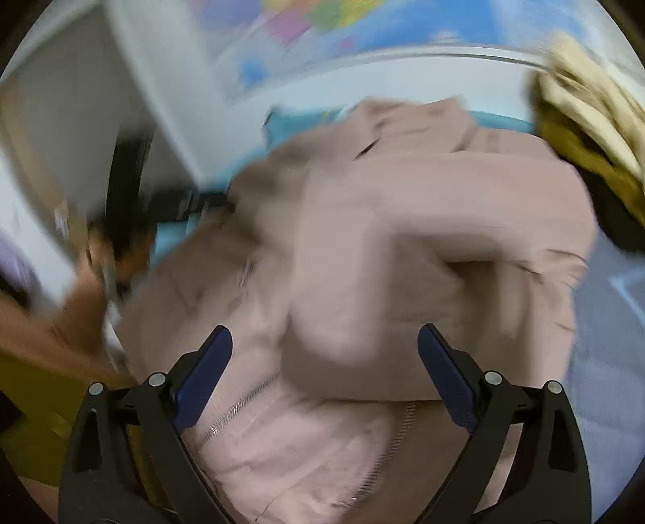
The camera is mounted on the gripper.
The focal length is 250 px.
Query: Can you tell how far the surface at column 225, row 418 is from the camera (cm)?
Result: 13.5
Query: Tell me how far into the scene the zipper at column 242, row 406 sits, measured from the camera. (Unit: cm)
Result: 14.1
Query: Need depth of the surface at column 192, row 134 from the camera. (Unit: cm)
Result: 92.7
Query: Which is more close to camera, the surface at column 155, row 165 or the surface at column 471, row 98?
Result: surface at column 471, row 98
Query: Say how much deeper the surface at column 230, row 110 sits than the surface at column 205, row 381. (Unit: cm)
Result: 55.5
